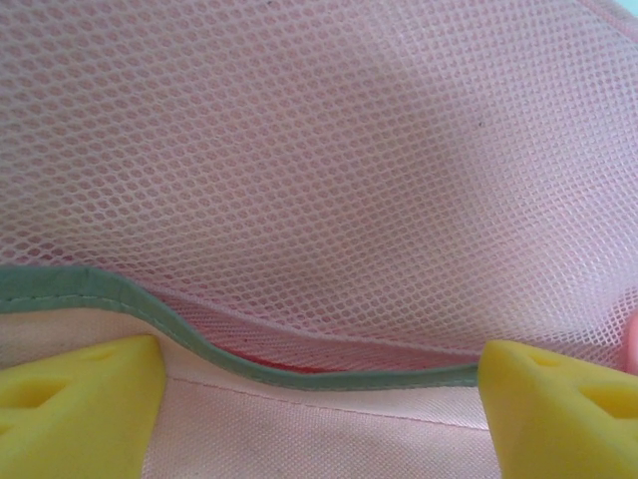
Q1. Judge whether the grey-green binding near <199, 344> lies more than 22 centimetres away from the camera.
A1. no

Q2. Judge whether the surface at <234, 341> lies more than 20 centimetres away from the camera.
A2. no

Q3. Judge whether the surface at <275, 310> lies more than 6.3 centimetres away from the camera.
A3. yes

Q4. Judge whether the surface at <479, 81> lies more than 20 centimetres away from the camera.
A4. no

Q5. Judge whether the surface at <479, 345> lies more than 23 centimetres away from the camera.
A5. no

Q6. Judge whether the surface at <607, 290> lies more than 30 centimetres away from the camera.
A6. no

